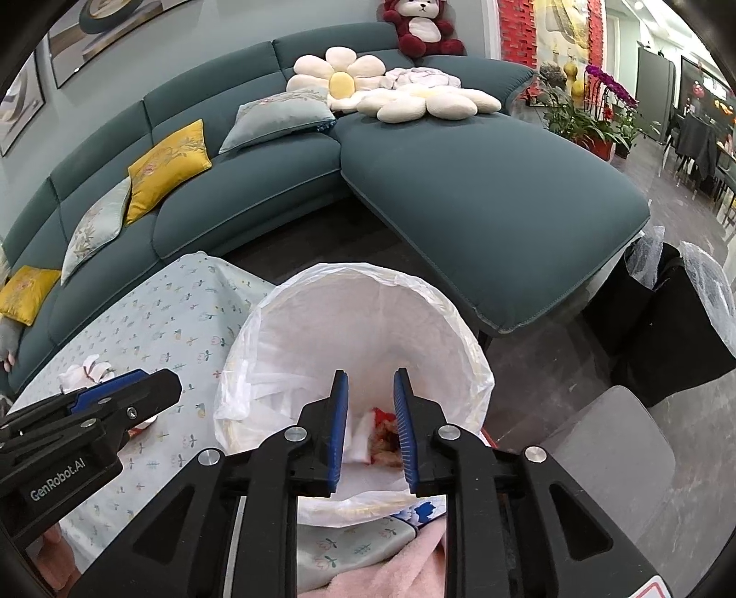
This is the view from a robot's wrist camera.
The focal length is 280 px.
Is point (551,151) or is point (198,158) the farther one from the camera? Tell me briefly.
Farther: point (198,158)

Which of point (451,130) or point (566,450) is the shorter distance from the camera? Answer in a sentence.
Point (566,450) is in front.

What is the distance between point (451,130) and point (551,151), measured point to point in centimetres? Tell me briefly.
About 29.7 centimetres, straight-line.

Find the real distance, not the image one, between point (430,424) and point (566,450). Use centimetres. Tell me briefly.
Just about 41.4 centimetres.

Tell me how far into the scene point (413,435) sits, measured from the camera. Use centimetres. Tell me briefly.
About 8.4 centimetres.

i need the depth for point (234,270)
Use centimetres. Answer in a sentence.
I'd estimate 48.6 centimetres.

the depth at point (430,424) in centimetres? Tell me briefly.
Approximately 8.8 centimetres.

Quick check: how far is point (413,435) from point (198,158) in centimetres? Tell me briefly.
Roughly 116.3 centimetres in a straight line.

